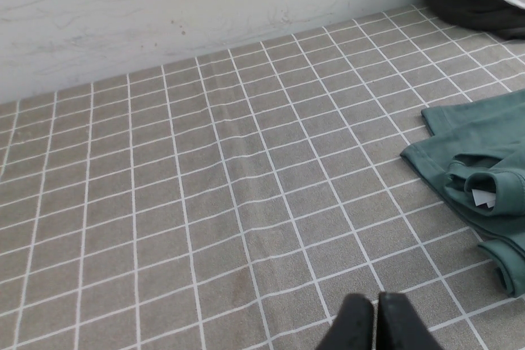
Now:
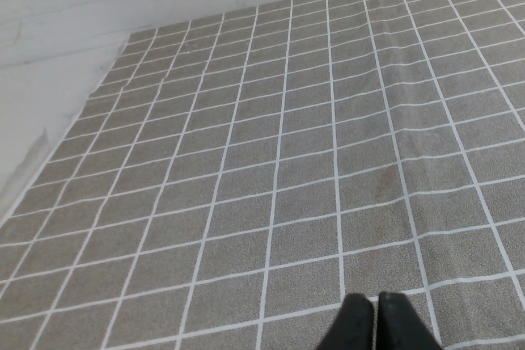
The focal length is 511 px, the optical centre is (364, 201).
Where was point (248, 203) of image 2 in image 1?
[113, 321]
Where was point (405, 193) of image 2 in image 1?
[258, 296]
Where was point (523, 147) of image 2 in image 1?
[349, 240]
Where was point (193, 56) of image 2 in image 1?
[28, 147]
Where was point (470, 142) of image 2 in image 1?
[308, 238]
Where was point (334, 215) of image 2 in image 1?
[197, 325]
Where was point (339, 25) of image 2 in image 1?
[179, 109]
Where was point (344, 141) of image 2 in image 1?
[199, 244]
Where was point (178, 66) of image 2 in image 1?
[13, 161]
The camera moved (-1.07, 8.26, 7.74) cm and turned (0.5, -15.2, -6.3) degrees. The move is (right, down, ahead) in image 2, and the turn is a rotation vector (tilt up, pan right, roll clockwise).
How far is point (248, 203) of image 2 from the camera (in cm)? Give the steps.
Same point in image 1: (113, 321)
Lens distortion: small
Corrected for the turn = (113, 321) rotated by (-0.5, 15.2, 6.3) degrees = (254, 296)
Disparity in y = 296 - 203 = 93 px
Pixels from centre = 296 - 201 = 95 px
Depth = (focal length * move down - pixels from centre * move ahead) / disparity = (511 * 8.26 - 95 * 7.74) / 93 = (4220.86 - 735.3) / 93 = 3485.56 / 93 = 37.5 cm
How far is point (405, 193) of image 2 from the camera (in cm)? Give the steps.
Same point in image 1: (258, 296)
Lens distortion: small
Corrected for the turn = (258, 296) rotated by (-0.5, 15.2, 6.3) degrees = (385, 294)
Disparity in y = 294 - 193 = 101 px
Pixels from centre = 294 - 201 = 93 px
Depth = (focal length * move down - pixels from centre * move ahead) / disparity = (511 * 8.26 - 93 * 7.74) / 101 = (4220.86 - 719.82) / 101 = 3501.04 / 101 = 34.7 cm
